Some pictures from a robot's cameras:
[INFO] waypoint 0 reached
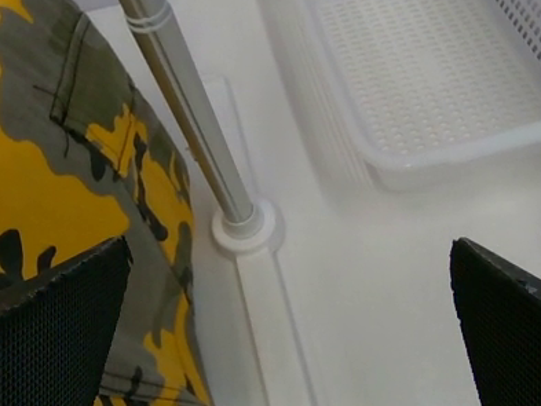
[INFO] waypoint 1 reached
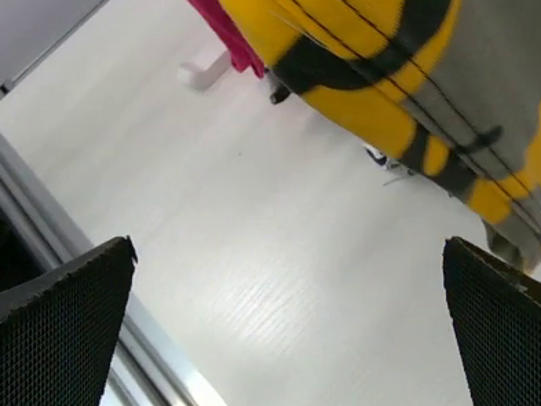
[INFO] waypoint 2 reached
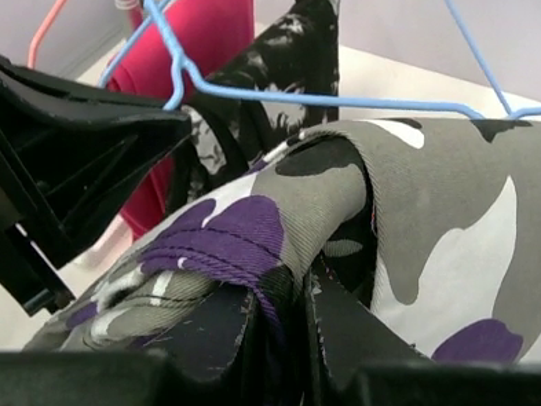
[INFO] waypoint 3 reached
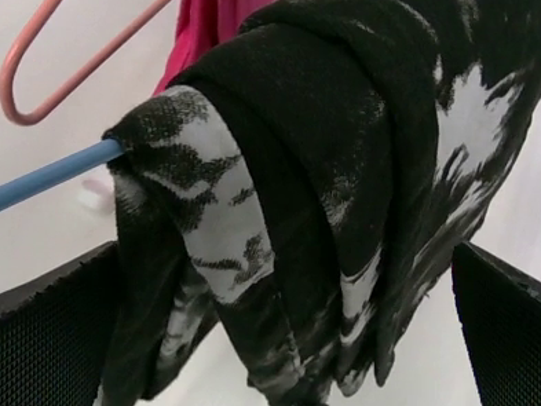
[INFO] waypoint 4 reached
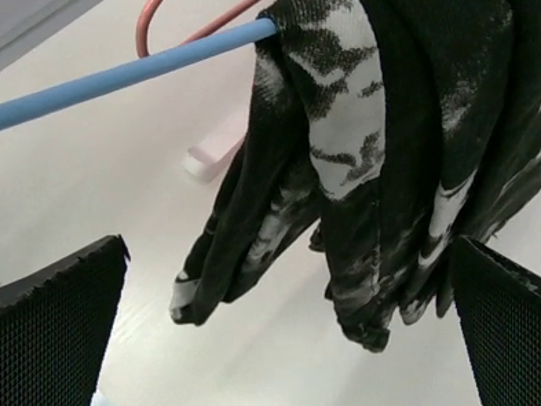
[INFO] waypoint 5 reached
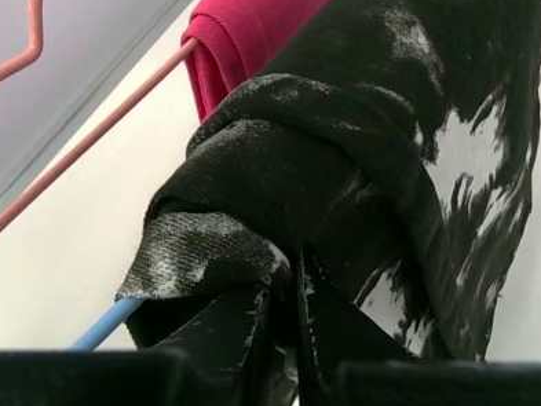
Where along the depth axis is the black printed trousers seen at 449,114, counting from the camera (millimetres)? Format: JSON {"estimate_mm": 154}
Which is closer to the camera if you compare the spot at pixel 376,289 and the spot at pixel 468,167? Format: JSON {"estimate": "spot at pixel 376,289"}
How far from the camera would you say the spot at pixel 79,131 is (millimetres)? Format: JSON {"estimate_mm": 645}
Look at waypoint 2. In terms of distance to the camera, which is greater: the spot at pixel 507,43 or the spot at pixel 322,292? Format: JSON {"estimate": "spot at pixel 507,43"}
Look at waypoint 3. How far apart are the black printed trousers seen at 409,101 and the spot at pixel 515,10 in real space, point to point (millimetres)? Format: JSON {"estimate_mm": 55}
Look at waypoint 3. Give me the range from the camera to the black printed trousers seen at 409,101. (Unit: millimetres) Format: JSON {"estimate_mm": 123}
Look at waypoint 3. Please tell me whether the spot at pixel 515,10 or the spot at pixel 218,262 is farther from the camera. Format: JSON {"estimate": "spot at pixel 515,10"}
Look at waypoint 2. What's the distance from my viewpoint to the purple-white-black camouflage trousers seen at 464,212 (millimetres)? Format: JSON {"estimate_mm": 162}
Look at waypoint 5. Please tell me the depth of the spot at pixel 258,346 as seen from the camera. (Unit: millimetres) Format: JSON {"estimate_mm": 79}
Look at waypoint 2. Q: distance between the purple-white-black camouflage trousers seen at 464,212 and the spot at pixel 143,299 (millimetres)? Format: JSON {"estimate_mm": 101}
